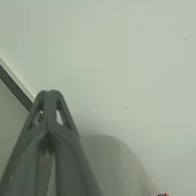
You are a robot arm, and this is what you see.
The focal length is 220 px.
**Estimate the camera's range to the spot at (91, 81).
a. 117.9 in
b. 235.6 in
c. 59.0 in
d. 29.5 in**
d. 29.5 in

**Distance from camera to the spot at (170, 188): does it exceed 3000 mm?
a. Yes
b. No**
b. No

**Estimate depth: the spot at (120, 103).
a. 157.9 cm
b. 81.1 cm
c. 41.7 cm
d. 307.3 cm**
b. 81.1 cm

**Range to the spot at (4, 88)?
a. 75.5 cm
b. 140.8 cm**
a. 75.5 cm

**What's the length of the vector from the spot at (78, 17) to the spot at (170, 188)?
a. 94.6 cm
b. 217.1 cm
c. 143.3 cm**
a. 94.6 cm

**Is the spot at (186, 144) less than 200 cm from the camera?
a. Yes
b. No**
a. Yes

